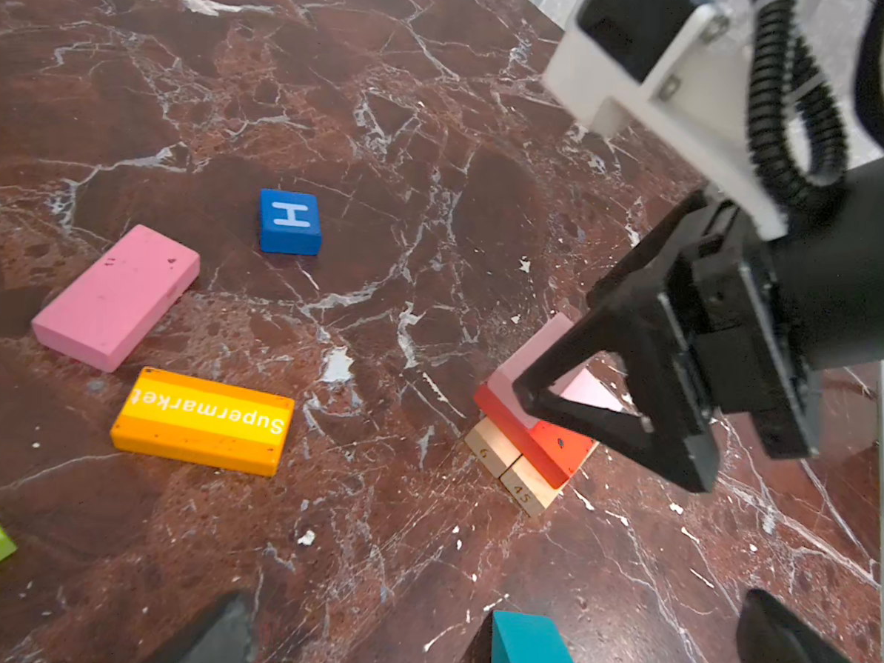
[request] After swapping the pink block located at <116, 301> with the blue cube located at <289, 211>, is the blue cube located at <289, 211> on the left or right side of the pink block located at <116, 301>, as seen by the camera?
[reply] left
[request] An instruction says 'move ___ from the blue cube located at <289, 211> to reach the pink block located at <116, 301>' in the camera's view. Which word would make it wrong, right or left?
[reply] right
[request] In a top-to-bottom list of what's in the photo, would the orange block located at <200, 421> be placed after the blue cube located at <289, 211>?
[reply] yes
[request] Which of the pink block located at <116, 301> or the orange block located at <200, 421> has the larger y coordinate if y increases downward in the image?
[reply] the orange block
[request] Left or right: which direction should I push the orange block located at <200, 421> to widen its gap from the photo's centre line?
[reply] left
